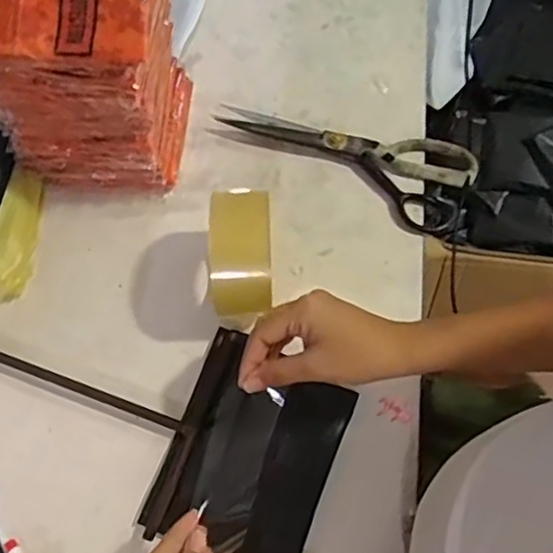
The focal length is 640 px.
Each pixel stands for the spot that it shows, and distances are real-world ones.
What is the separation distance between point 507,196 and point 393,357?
0.709m

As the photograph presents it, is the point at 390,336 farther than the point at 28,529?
No

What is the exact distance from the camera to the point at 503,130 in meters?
1.075

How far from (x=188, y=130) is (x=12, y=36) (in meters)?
0.219

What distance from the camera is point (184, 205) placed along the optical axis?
617 mm

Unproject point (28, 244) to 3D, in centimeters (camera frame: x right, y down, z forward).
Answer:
(-23.3, -3.0, 59.7)

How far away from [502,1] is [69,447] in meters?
1.047

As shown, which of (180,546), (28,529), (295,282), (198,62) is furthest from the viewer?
(198,62)

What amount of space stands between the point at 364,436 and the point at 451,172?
0.263 metres

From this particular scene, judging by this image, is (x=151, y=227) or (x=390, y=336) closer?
(x=390, y=336)

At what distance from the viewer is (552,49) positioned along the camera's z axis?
1183 millimetres

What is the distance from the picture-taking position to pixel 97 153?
1.860 feet

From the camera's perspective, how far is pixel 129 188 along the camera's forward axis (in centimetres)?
61.6

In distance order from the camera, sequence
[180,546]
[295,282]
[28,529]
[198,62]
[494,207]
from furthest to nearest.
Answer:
[494,207]
[198,62]
[295,282]
[28,529]
[180,546]

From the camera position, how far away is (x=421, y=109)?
657 mm

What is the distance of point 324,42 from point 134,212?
10.96 inches

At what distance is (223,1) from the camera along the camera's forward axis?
2.360 feet

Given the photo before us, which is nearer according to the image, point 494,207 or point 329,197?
point 329,197

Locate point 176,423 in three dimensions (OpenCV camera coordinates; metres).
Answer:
(-0.083, 0.123, 0.527)

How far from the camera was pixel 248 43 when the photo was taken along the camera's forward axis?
0.702 meters

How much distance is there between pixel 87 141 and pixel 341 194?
0.237 meters

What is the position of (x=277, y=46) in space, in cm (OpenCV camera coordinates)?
(0.0, -24.4, 70.4)

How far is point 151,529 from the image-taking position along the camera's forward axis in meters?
0.495
